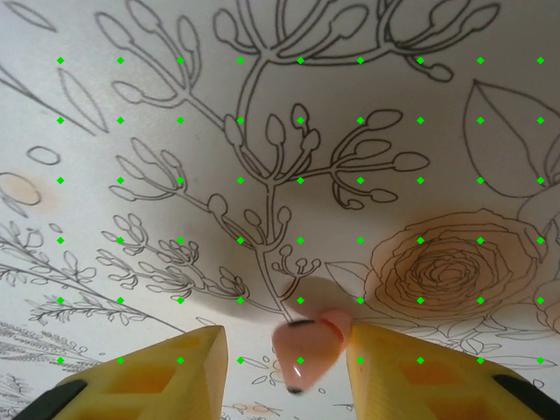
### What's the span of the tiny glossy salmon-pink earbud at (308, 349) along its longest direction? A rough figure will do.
0.02 m

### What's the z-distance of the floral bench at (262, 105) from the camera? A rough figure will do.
0.05 m

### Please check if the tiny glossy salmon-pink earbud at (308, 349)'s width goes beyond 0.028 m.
no

